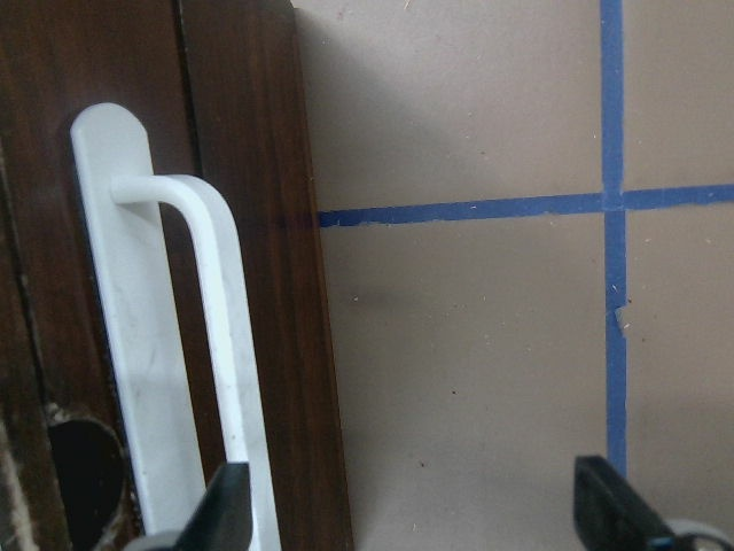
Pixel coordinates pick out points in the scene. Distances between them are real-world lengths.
Straight-line distance, the point at (311, 479) to the point at (284, 486): 3 centimetres.
Between the point at (284, 486) and the point at (85, 489), the one that lies farther from the camera is the point at (284, 486).
Between the point at (311, 479) and the point at (232, 520), the one more in the foreground is the point at (232, 520).
The 3D distance between the point at (232, 520) and the point at (328, 62) comes to 24 centimetres.
From where the picture was taken, the point at (373, 471) is about 33 centimetres away.
The point at (328, 62) appears at a camera distance of 30 centimetres.
The 3D distance between the point at (373, 471) and the point at (382, 255) comes to 14 centimetres.
